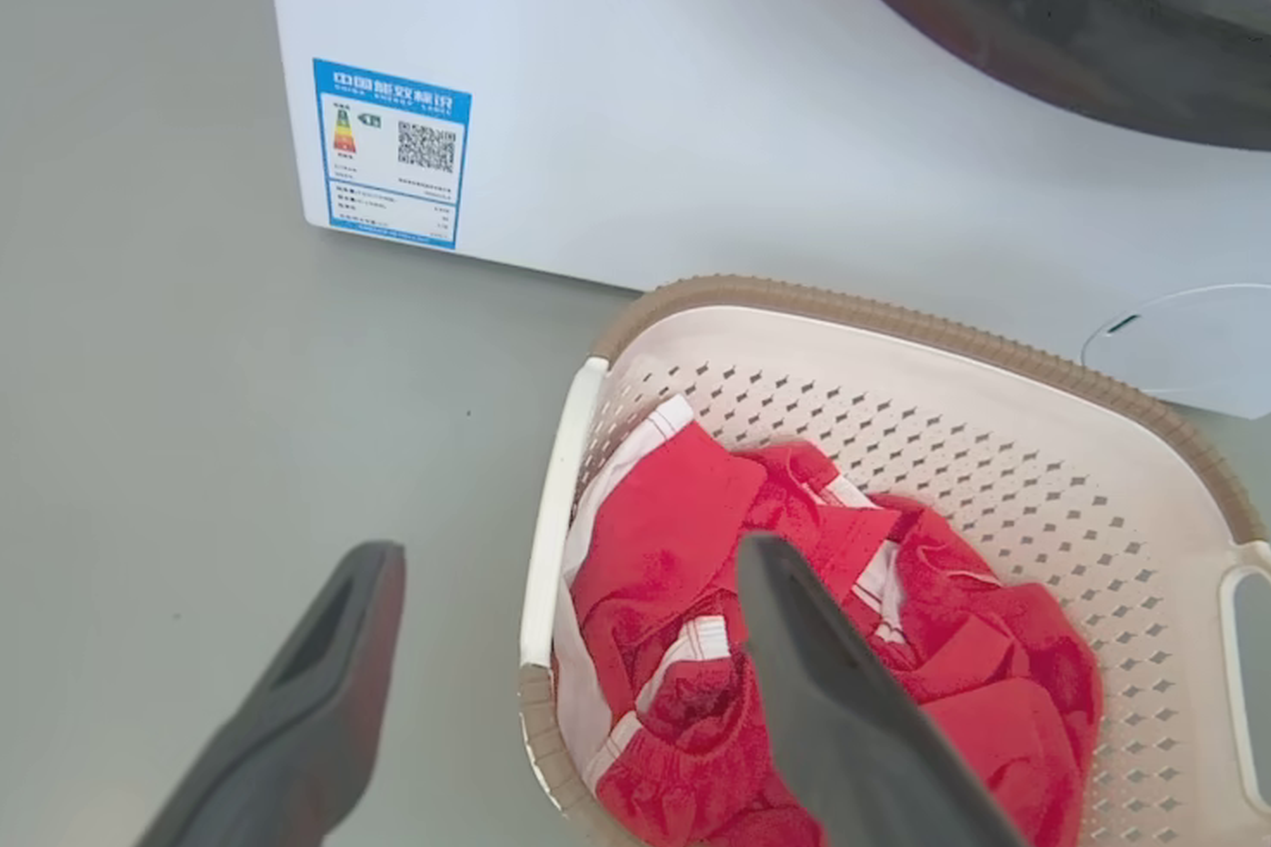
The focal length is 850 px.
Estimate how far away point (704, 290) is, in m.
0.328
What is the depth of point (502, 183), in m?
0.390
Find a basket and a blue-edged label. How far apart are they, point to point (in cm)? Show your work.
Basket: at (957, 421), depth ≈ 38.3 cm
Blue-edged label: at (390, 119), depth ≈ 36.4 cm
Difference in the image plane ≈ 28.3 cm
Depth difference = 38.3 - 36.4 = 1.9 cm
Straight-line distance = sqrt(difference in the image plane^2 + depth difference^2) = sqrt(28.3^2 + 1.9^2) = 28.4 cm
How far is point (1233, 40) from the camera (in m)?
0.257
